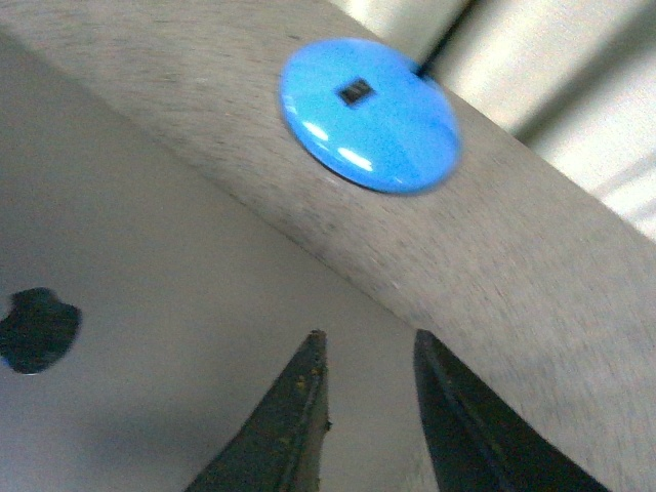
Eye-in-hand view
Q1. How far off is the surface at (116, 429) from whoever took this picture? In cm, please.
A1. Depth: 17.8 centimeters.

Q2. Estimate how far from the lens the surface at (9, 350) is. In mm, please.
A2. Looks like 185 millimeters.

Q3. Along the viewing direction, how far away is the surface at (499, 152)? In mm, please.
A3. I'd estimate 392 millimeters.

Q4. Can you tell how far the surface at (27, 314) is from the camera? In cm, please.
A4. It's roughly 19.7 centimeters from the lens.

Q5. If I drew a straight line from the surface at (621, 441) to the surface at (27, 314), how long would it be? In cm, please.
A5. About 35.5 centimeters apart.

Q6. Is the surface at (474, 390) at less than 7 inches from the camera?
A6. Yes

